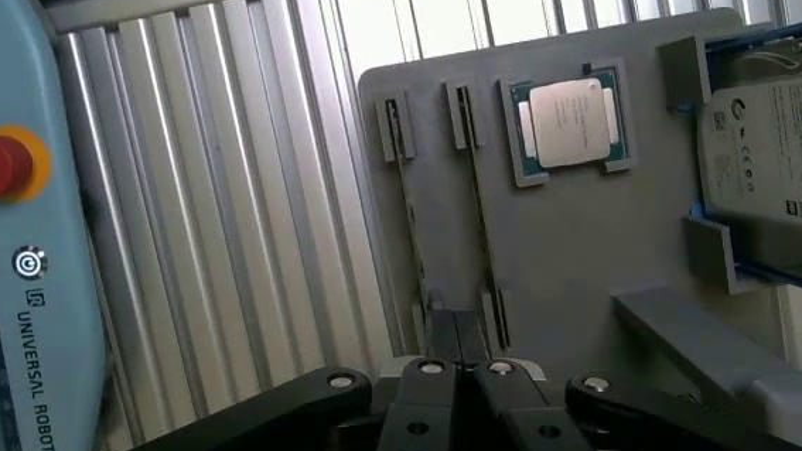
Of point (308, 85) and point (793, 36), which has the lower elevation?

point (308, 85)

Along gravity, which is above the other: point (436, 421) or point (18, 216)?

point (436, 421)

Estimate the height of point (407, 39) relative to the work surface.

0.0 cm

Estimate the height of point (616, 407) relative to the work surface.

21.4 cm

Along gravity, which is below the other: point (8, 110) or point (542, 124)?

point (542, 124)

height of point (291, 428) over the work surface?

21.7 cm

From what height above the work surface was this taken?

30.8 cm

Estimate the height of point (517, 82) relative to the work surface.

1.9 cm

